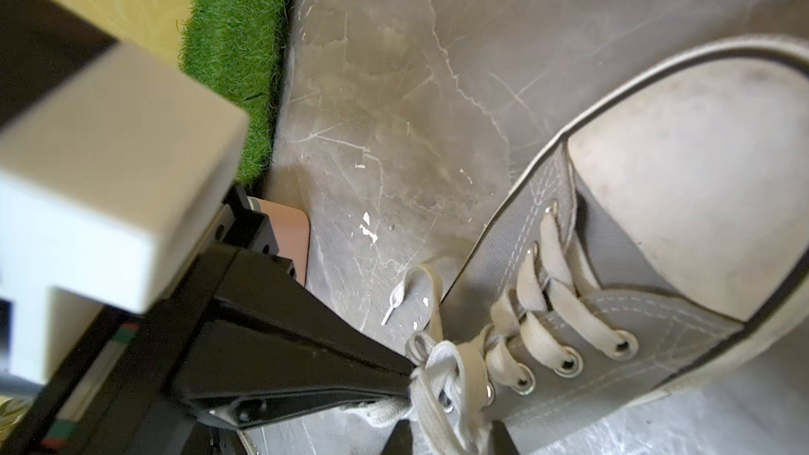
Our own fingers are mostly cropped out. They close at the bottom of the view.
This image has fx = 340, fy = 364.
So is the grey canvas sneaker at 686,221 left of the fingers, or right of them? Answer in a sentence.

Aligning the TCP with the grey canvas sneaker at 686,221 requires a shift to the right.

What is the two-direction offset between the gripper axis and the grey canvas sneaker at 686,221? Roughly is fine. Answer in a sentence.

The alignment correction needed for the grey canvas sneaker at 686,221 in the tool frame is 6 cm to the right and 5 cm up.

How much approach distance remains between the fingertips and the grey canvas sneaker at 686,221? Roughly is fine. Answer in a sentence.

The forward offset of the grey canvas sneaker at 686,221 from the gripper's fingertips along the tool axis is 2 cm.

